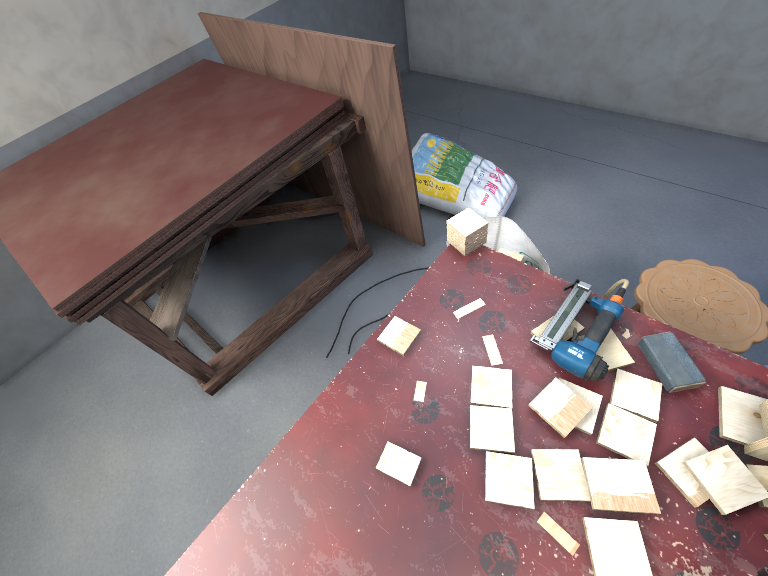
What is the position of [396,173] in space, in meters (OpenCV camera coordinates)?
(0.058, -0.536, 1.694)

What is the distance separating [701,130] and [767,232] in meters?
0.88

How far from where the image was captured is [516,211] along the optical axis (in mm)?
2108

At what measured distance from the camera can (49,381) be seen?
74.86 inches

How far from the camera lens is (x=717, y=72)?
205.3cm

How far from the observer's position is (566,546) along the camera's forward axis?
0.64 metres

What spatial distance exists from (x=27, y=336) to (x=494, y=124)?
10.324 feet

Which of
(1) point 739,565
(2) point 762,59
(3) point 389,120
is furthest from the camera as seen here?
(2) point 762,59

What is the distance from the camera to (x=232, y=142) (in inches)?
54.94

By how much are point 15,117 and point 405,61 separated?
2.77 m

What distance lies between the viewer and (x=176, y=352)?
4.819 feet

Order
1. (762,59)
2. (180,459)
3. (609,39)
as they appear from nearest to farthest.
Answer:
(180,459) → (762,59) → (609,39)

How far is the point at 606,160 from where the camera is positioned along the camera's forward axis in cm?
224.4

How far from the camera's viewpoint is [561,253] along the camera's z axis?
1888mm

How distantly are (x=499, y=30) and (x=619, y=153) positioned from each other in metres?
1.25

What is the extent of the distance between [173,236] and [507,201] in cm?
163.1

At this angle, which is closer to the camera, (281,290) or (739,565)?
(739,565)

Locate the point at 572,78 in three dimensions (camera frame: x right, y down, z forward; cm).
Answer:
(132.0, -146.7, 253.7)

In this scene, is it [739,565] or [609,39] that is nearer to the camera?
[739,565]

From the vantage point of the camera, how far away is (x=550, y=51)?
250.7 cm

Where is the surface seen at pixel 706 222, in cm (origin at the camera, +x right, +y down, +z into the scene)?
(166.1, -33.7, 186.6)

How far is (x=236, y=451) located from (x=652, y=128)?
3048 millimetres
